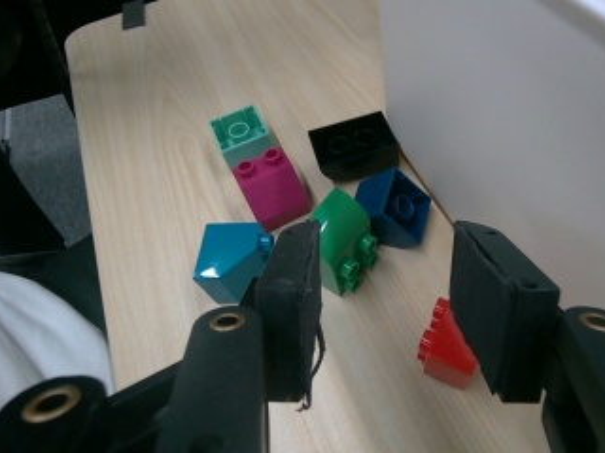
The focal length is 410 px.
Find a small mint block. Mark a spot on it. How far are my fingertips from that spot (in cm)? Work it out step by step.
Where the fingertips would meet: at (383, 250), depth ≈ 11.2 cm
Small mint block: at (241, 131), depth ≈ 26.6 cm
Forward = object depth − fingertip depth = 26.6 − 11.2 = 15.4 cm
Right of the fingertips ≈ -8.0 cm
Down from the fingertips ≈ -6.8 cm
Straight-line distance = √(forward² + right² + down²) = √(15.4² + (-8.0)² + (-6.8)²) = 18.6 cm
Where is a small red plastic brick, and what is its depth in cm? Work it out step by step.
Location: (276, 199)
Edges: (247, 201), (298, 175)
Size in the image = √((298 − 247)² + (201 − 175)²) = 57 px
Physical size ≈ 3.1 cm
Distance = focal length × physical size / size in the image = 410 × 3.1 / 57 = 22.3 cm
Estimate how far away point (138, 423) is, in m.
0.06
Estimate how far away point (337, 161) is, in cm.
23.5
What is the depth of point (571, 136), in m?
0.11
